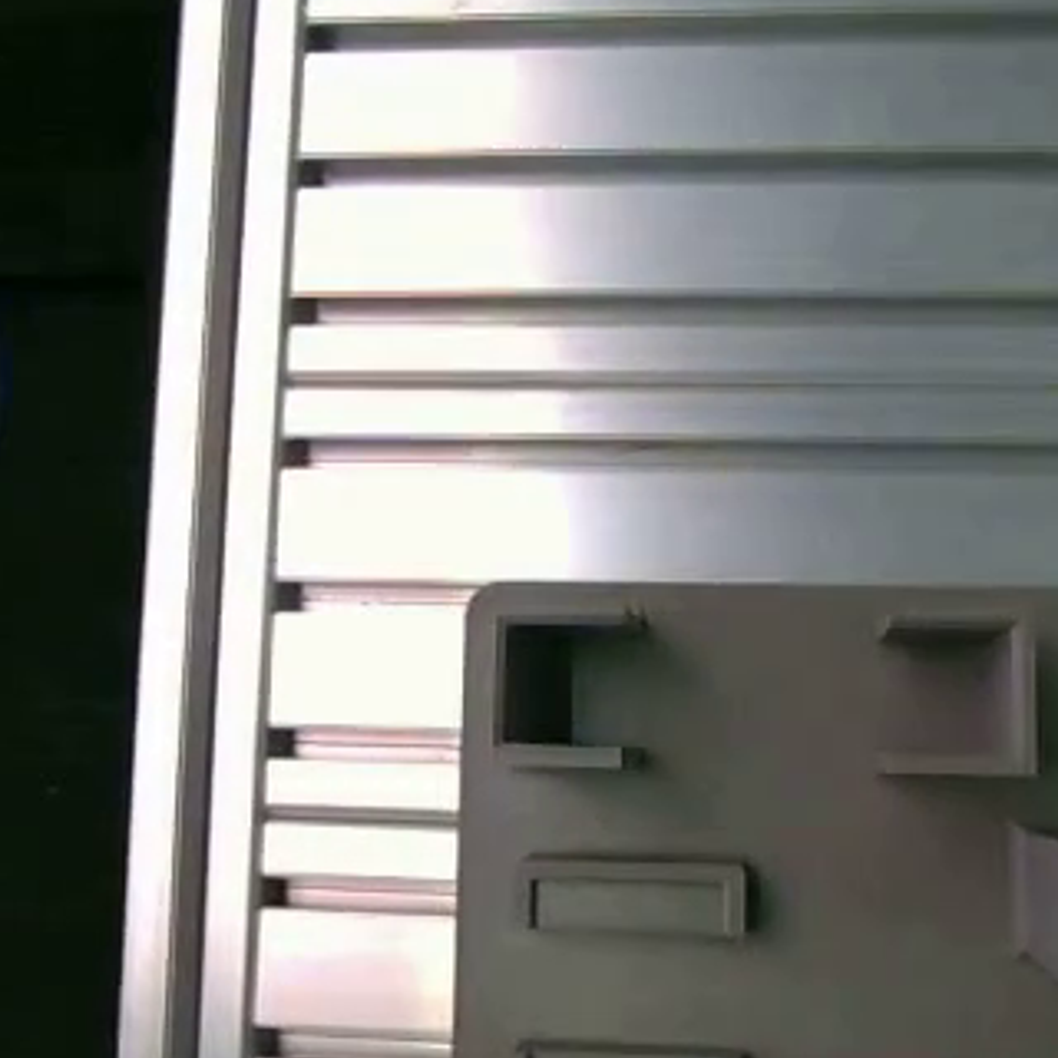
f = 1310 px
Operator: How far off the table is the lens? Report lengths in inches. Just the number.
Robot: 13.4
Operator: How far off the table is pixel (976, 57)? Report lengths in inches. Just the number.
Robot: 0.0
